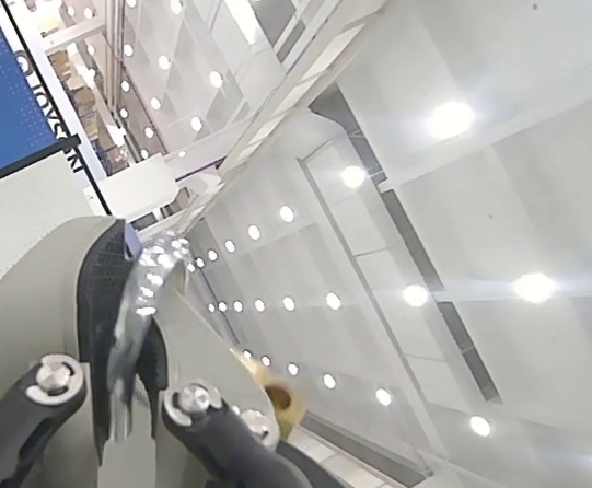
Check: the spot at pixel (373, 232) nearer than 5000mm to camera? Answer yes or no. no
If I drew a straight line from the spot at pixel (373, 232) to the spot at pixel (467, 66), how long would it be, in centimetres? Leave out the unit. 250.2
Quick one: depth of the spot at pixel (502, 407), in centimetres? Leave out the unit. 828.6
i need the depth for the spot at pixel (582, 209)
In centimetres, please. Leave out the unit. 695.0
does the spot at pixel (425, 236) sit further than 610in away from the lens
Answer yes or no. no
